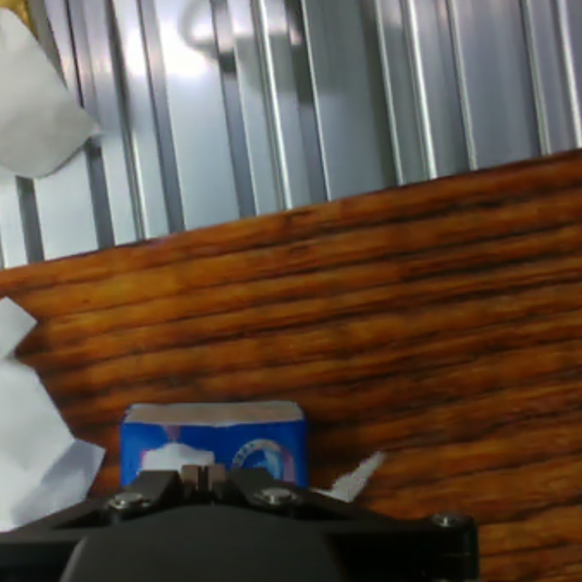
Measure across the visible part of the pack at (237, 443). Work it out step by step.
True size ≈ 9.1 cm
Edge pixels: (119, 443), (305, 443)
Size in pixels = 305 - 119 = 186 px
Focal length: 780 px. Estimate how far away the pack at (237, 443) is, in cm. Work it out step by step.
Distance from the camera = focal length · true size / size in pixels = 780 · 9.1 / 186 = 38.2 cm
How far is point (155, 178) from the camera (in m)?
0.427
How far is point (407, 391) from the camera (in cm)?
42.2
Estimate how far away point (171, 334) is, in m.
0.425
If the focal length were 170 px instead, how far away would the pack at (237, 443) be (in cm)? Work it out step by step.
Distance from the camera = focal length · true size / size in pixels = 170 · 9.1 / 186 = 8.3 cm
